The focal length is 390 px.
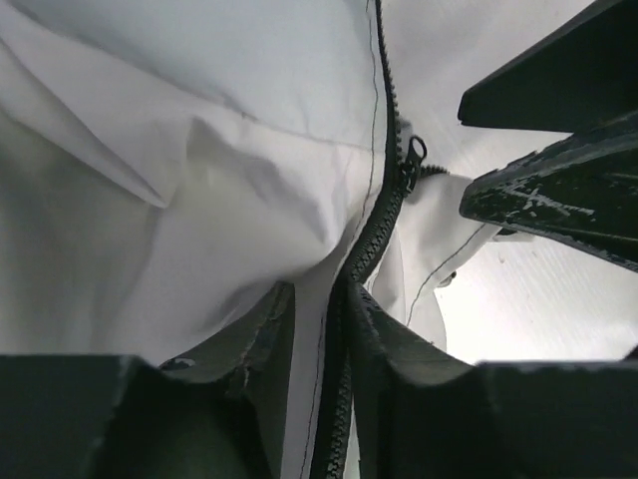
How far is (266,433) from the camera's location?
84 mm

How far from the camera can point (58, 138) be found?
0.534 ft

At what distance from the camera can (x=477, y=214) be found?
0.401 ft

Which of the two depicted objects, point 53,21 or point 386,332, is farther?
point 53,21

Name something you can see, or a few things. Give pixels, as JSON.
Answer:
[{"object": "slider", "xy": [410, 160]}]

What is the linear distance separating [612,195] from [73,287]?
0.21m

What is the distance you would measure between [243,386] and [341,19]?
0.614 ft

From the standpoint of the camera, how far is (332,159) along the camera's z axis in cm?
16.9

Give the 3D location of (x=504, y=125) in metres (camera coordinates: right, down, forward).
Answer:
(0.074, -0.047, 0.155)

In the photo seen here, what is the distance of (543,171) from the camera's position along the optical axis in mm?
103

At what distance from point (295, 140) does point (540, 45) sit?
0.10 metres

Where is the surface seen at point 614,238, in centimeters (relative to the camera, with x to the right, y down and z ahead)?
(8.4, -0.2, 11.0)

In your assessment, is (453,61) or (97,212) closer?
(97,212)

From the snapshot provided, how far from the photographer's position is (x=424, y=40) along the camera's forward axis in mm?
218

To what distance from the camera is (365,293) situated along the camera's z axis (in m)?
0.13

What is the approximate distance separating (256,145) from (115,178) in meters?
0.07

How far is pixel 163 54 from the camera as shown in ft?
0.53

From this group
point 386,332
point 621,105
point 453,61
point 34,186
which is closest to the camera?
point 386,332
